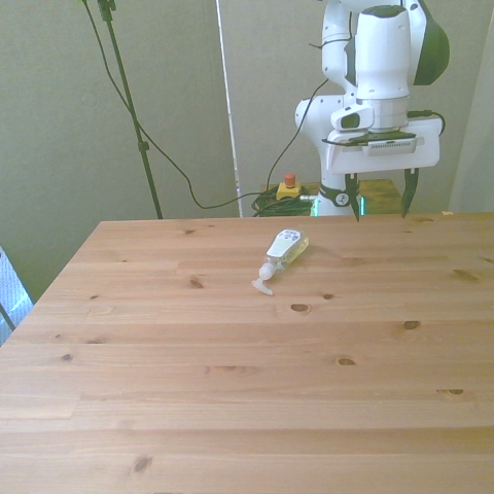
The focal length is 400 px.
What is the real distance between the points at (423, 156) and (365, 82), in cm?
16.5
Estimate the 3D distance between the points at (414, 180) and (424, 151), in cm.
5.5
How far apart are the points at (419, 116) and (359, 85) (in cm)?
11.6
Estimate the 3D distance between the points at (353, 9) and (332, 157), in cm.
35.9
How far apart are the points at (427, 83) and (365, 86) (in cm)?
15.2
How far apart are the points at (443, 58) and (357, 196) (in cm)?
27.0
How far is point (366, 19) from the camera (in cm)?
60.7
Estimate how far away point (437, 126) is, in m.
0.690
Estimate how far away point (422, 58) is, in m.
0.682
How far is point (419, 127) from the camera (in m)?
0.679
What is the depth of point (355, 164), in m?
0.711
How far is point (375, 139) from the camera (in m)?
0.682
